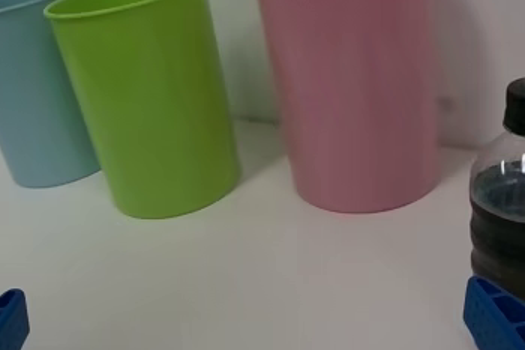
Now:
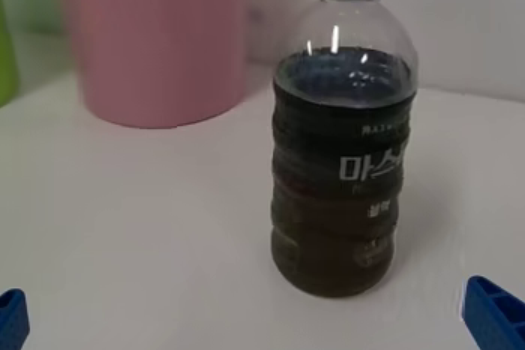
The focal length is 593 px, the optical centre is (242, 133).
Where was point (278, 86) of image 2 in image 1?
[473, 201]
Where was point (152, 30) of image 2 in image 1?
[355, 133]
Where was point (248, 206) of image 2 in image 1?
[448, 291]
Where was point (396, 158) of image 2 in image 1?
out of view
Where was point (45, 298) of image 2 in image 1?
out of view
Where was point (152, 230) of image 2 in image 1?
[364, 310]
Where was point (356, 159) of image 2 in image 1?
out of view
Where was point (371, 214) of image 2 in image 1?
out of view
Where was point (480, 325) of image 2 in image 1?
on the gripper
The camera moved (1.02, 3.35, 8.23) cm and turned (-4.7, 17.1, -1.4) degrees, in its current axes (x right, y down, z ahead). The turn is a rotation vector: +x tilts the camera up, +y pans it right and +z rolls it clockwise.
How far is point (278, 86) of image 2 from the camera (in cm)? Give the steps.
In image 1: (473, 201)
Lens distortion: small
With the camera's turn undone = (473, 201) rotated by (4.7, -17.1, 1.4) degrees = (284, 152)
Shift in y = 152 - 86 = 66 px
Pixels from centre = 152 - 133 = 19 px
Depth = (focal length × move down - pixels from centre × move ahead) / shift = (593 × 3.35 - 19 × 8.23) / 66 = (1986.55 - 156.37) / 66 = 1830.18 / 66 = 27.7 cm
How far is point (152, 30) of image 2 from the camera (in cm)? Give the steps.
In image 1: (355, 133)
Lens distortion: small
With the camera's turn undone = (355, 133) rotated by (4.7, -17.1, 1.4) degrees = (177, 85)
Shift in y = 85 - 30 = 55 px
Pixels from centre = 85 - 133 = -48 px
Depth = (focal length × move down - pixels from centre × move ahead) / shift = (593 × 3.35 - (-48) × 8.23) / 55 = (1986.55 - (-395.04)) / 55 = 2381.59 / 55 = 43.3 cm
